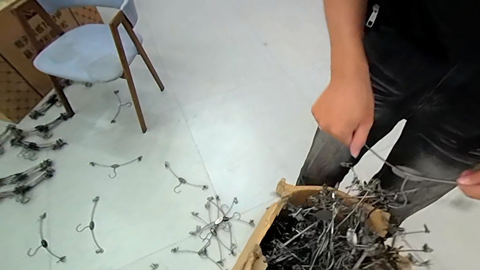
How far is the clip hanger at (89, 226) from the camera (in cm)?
119.2
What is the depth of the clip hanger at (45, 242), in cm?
114.5
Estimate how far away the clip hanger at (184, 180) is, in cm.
131.7
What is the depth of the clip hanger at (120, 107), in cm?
161.1
